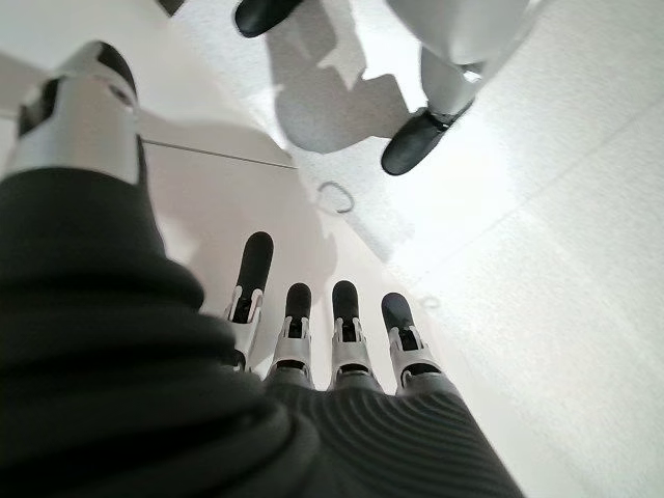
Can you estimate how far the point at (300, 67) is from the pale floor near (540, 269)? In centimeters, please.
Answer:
They're about 53.5 centimeters apart.
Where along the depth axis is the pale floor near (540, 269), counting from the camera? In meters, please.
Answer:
It's about 0.568 meters away.
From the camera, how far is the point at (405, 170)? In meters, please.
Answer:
It's roughly 0.555 meters from the lens.
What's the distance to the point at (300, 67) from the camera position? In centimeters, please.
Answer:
The depth is 56.7 centimeters.
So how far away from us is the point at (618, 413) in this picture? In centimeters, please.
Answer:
The depth is 56.8 centimeters.
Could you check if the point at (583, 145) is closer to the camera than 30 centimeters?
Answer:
No
